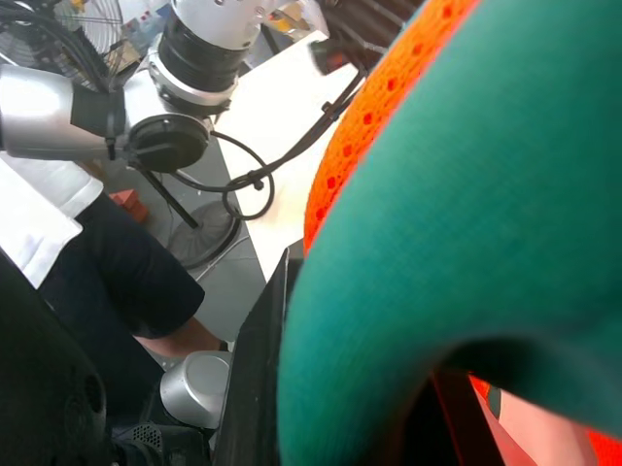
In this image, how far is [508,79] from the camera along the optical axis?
0.04 metres

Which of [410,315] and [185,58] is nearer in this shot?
[410,315]

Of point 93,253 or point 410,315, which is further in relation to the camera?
point 93,253

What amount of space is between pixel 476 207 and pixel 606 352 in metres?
0.03

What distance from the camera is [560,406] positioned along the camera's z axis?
6.2 centimetres

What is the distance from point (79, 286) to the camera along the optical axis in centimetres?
59.8

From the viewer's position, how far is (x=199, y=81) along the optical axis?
0.871 ft

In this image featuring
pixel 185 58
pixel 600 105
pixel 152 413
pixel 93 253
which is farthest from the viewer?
pixel 93 253

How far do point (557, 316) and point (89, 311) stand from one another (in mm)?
681

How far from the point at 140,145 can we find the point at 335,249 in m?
0.28

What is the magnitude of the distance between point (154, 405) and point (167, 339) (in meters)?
0.41

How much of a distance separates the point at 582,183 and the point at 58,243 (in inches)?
25.17

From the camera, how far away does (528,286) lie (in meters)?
0.05

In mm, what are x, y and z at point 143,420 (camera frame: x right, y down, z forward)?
(-183, 212, 427)

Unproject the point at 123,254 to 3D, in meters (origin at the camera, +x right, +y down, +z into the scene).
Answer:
(-0.330, 0.041, 0.692)

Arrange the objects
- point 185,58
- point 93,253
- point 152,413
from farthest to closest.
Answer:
point 93,253 → point 152,413 → point 185,58

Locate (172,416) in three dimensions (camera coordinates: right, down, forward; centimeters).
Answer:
(-14.9, 20.7, 42.5)

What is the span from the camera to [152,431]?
37.7 cm

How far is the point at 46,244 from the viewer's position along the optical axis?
54.3 cm

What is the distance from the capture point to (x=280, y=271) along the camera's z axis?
0.268 ft

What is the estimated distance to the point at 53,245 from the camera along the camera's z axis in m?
0.55

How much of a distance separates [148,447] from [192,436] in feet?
0.16

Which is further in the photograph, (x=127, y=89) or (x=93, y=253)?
(x=93, y=253)
